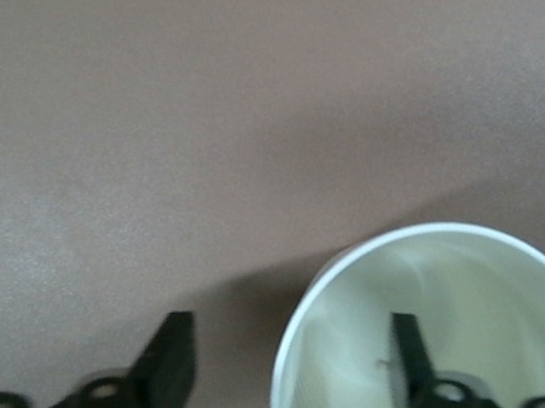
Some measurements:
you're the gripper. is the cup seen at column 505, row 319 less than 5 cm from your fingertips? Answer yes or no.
No
